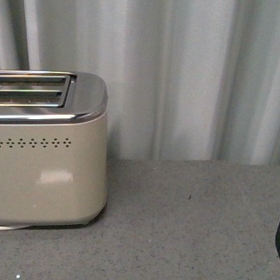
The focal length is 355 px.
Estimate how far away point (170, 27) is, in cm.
57.7
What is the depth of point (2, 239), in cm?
48.3
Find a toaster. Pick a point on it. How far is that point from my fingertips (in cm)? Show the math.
Where the fingertips would meet: pixel (122, 226), depth ≈ 10.0 cm
Toaster: pixel (10, 152), depth ≈ 42.4 cm
Ahead = object depth - fingertip depth = 42.4 - 10.0 = 32.4 cm
Right of the fingertips ≈ -10.9 cm
Down from the fingertips ≈ -1.5 cm
Straight-line distance = sqrt(ahead^2 + right^2 + down^2) = sqrt(32.4^2 + (-10.9)^2 + (-1.5)^2) = 34.2 cm
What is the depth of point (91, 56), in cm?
61.4
